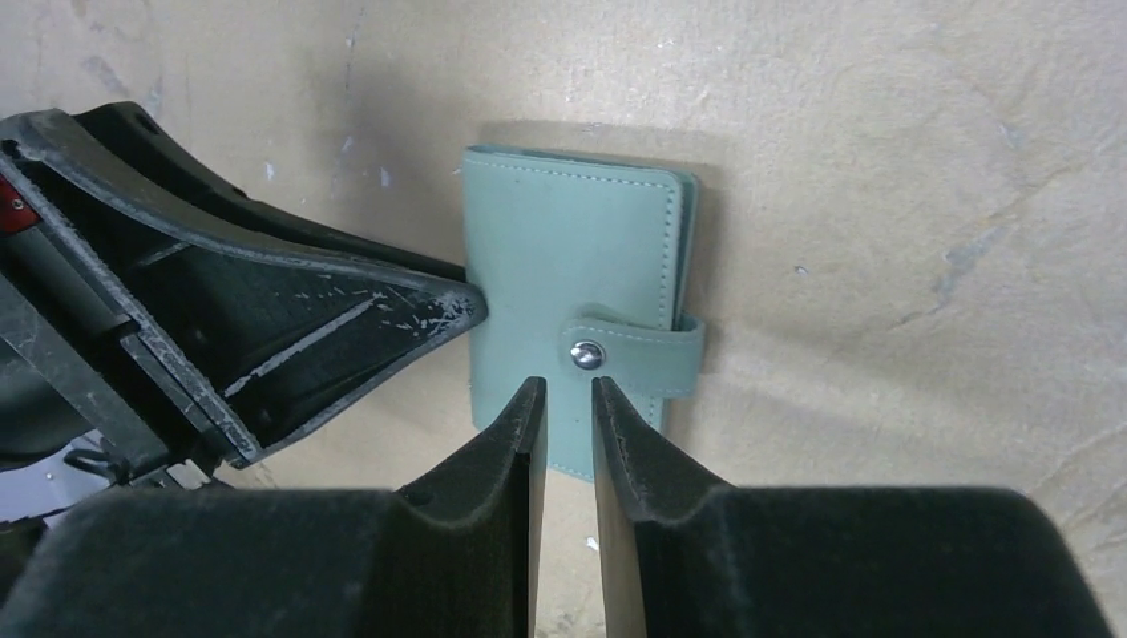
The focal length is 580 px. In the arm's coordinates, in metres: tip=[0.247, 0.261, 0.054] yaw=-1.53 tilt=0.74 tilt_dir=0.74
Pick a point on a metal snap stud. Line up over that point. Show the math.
Metal snap stud: at (589, 355)
Going straight down, the gripper lands at: (610, 356)
Gap right in the picture ≈ -0.006 m
Gap up in the picture ≈ -0.001 m
Picture right, in the arm's axes = (cos(yaw), sin(yaw)) = (cos(-1.53), sin(-1.53)) = (0.041, -0.999)
Picture up, in the arm's axes = (-sin(yaw), cos(yaw)) = (0.999, 0.041)
Move = gap right × picture right + gap up × picture up = -0.006 × (0.041, -0.999) + (-0.001) × (0.999, 0.041) = (-0.001, 0.006) m
Target = tip + move = (0.247, 0.261) + (-0.001, 0.006) = (0.246, 0.267) m
Distance to move = √((-0.001)² + 0.006²) = 0.006 m
Lined up already (within 0.02 m)? 0.006 < 0.02, so yes
